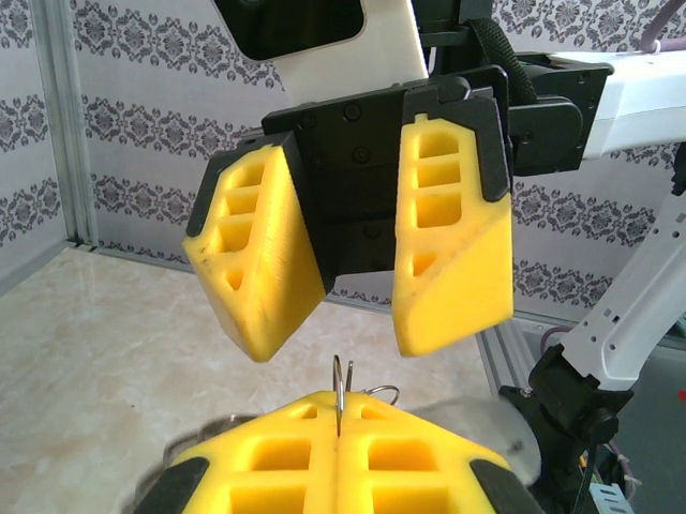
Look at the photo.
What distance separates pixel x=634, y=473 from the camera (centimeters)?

51.2 centimeters from the camera.

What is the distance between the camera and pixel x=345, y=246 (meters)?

The depth is 0.169 meters.

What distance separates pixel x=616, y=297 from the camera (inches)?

Close to 16.0 inches.

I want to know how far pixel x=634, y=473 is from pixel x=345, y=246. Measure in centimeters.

About 56.7 centimeters apart.

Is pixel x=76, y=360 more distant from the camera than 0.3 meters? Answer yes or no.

yes

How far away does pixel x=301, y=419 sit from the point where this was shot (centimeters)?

It's roughly 7.9 centimeters from the lens.

